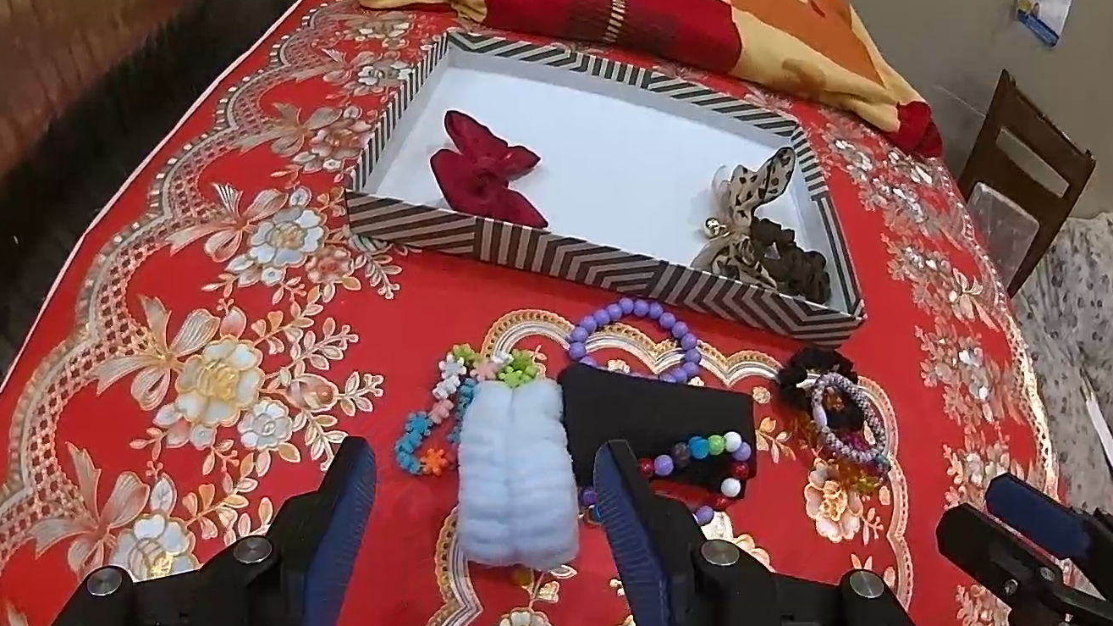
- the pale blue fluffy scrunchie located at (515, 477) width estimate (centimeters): 4.6
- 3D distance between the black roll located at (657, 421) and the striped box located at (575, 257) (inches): 4.0
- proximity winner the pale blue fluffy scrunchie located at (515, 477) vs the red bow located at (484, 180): pale blue fluffy scrunchie
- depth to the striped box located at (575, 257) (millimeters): 280
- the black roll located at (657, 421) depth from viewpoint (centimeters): 22.6
